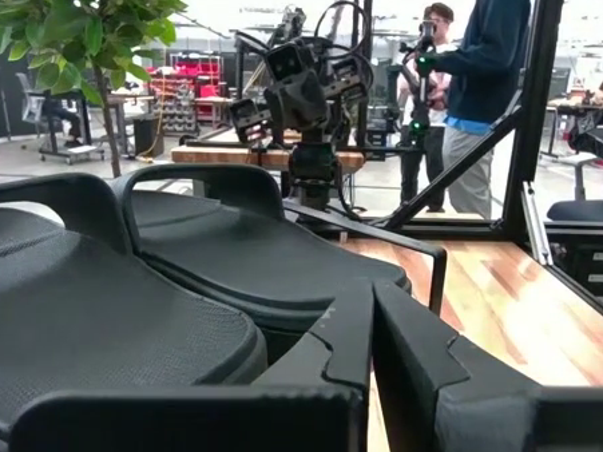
Input: Distance of the spot at (591, 207) from the lens? Answer in a sentence.
Output: I'd say 216.6 centimeters.
Input: So how far away from us is the spot at (381, 310) in this picture? Answer in a sentence.
Output: It's 8.5 centimeters away.
Input: Need the farther of the spot at (50, 249) and the spot at (431, 403) from the camera. Answer in a sentence.
Output: The spot at (50, 249) is further.
